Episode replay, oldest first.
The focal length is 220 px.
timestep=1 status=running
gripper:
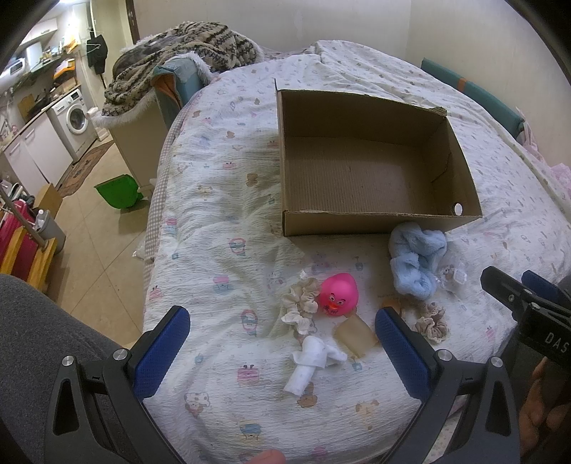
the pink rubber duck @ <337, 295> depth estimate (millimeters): 213
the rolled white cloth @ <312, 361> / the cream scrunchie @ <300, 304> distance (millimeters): 63
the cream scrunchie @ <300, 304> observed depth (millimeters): 223
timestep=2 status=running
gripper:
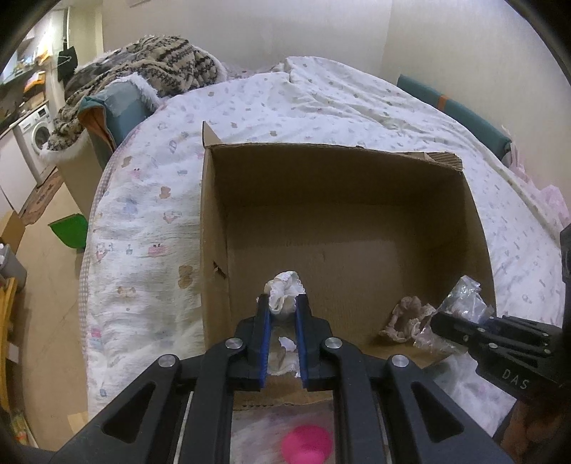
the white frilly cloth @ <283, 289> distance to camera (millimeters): 119
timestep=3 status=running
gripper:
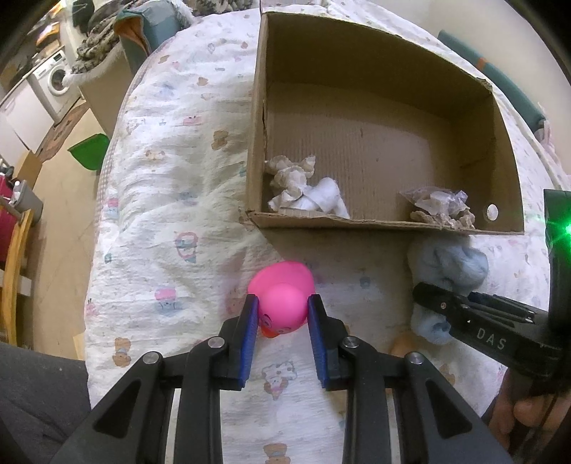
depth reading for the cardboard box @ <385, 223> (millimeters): 112
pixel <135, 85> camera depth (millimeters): 258
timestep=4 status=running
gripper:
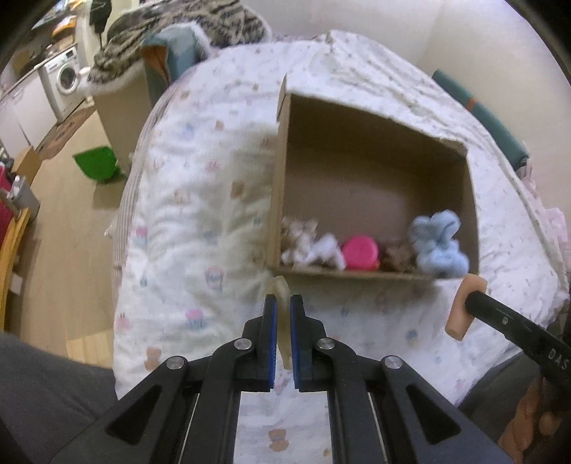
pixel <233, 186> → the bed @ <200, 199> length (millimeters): 51
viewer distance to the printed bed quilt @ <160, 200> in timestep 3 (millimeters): 196
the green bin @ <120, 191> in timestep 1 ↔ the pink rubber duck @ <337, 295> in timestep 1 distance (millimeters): 1150
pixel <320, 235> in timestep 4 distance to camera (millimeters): 283
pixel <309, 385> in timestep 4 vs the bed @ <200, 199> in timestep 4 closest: pixel <309, 385> in timestep 4
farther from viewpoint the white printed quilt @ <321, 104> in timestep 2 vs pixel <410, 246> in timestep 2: white printed quilt @ <321, 104> in timestep 2
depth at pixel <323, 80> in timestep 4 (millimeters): 626
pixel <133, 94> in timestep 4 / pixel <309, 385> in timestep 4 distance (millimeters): 791
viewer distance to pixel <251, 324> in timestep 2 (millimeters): 91
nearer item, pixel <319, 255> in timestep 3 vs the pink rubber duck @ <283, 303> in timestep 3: pink rubber duck @ <283, 303> in timestep 3
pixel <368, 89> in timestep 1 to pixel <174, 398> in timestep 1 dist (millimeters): 1034
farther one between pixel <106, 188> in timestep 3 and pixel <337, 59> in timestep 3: pixel <106, 188> in timestep 3
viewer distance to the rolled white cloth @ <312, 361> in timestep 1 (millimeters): 181
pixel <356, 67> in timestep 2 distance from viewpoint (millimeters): 1242
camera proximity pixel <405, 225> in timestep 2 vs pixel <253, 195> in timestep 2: pixel <253, 195> in timestep 2
